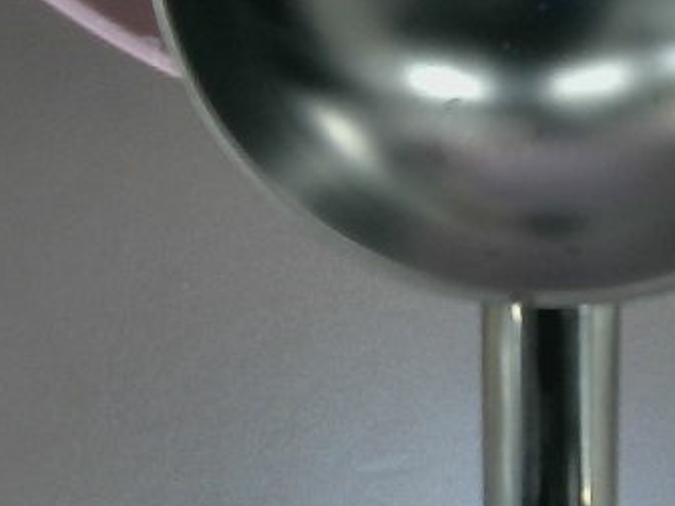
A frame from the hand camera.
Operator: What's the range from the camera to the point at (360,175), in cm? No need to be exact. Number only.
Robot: 12
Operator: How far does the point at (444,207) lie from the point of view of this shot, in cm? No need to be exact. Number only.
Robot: 12
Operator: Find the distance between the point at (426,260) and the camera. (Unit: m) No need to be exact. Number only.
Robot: 0.12
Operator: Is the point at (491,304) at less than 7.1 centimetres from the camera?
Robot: no
